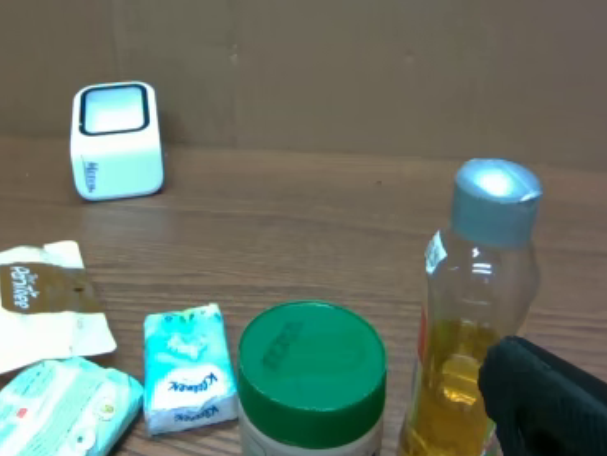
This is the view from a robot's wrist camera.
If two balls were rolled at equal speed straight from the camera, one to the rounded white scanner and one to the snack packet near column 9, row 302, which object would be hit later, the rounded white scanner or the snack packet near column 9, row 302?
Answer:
the rounded white scanner
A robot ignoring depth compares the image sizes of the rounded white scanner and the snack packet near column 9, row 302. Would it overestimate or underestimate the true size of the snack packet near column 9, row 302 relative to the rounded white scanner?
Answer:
overestimate
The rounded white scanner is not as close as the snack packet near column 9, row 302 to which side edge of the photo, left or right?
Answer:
left
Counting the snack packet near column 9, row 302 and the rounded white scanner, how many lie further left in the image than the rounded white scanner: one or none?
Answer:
one
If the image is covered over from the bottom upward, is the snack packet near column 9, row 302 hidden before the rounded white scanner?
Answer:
yes
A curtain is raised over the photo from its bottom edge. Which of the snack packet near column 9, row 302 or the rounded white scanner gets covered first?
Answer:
the snack packet
